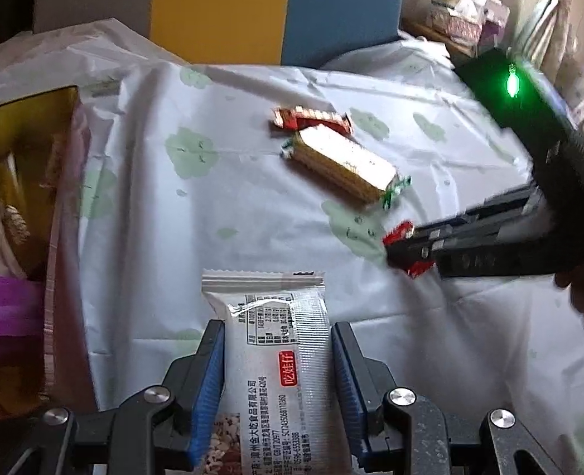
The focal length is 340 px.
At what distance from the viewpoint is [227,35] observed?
0.820 metres

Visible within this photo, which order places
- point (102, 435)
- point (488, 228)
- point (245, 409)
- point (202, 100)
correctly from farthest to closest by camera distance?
1. point (202, 100)
2. point (488, 228)
3. point (245, 409)
4. point (102, 435)

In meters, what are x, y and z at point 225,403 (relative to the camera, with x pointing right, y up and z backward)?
(-0.020, -0.051, -0.096)

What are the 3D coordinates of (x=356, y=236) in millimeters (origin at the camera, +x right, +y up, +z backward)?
(46, 1, -239)

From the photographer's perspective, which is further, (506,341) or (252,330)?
(506,341)

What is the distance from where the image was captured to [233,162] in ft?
0.887

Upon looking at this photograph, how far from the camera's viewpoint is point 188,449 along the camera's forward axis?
61 mm

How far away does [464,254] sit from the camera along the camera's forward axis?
14.6 cm

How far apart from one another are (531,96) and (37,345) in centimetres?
23.1

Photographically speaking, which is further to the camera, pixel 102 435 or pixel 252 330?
pixel 252 330

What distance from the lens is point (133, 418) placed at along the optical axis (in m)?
0.063

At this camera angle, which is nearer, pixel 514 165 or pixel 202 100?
pixel 202 100

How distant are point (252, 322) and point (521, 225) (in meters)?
0.121

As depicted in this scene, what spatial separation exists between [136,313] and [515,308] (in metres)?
0.257

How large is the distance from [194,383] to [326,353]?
2.02 inches

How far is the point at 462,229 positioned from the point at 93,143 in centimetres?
29.1

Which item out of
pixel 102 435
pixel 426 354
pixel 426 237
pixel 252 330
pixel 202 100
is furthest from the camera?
pixel 202 100

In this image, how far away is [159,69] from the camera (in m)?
0.342

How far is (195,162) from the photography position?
0.260m

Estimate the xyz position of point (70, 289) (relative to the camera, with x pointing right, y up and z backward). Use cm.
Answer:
(-10.3, -2.4, -13.5)

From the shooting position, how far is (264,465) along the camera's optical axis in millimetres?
85

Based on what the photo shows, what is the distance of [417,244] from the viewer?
21.0 cm

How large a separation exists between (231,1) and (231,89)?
617mm
